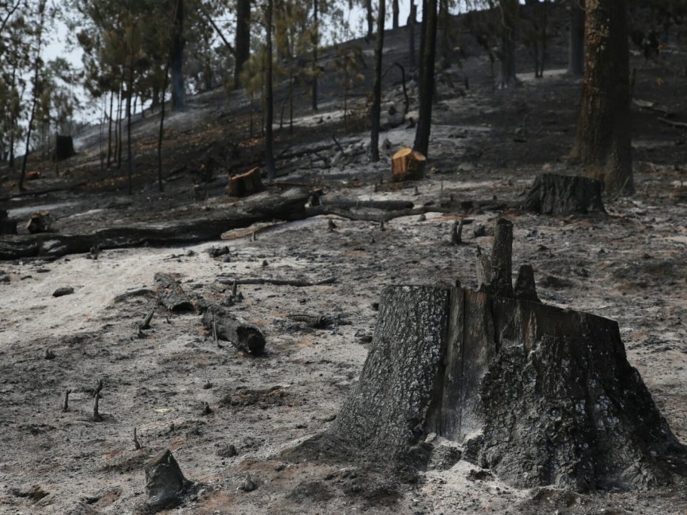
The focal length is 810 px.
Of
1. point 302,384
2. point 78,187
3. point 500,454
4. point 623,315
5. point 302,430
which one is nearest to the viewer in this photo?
point 500,454

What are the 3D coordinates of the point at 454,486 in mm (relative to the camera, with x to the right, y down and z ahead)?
(482, 996, 3507)

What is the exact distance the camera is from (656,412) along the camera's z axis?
3.67 m

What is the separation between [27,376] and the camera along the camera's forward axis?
19.4 ft

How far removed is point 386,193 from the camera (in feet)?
46.8

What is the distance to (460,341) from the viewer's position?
3.73 meters

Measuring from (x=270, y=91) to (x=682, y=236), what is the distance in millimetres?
10744

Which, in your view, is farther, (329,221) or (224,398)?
(329,221)

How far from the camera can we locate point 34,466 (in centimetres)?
440

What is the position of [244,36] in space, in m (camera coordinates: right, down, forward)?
(-4.49, -10.04, 36.71)

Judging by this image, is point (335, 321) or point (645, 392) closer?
point (645, 392)

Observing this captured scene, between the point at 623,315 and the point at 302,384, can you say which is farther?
the point at 623,315

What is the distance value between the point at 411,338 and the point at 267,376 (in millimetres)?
2336

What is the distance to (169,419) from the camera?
5099 mm

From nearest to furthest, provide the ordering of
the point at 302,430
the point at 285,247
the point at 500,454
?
1. the point at 500,454
2. the point at 302,430
3. the point at 285,247

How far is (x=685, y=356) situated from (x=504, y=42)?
22673 mm

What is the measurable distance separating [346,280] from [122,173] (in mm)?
18423

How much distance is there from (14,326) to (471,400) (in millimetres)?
5377

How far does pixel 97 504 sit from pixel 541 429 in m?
2.09

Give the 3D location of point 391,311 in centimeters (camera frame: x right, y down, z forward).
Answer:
(23, 26, 392)

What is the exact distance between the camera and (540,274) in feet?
27.8

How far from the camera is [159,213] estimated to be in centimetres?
1560

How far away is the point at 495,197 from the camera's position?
12.3 meters
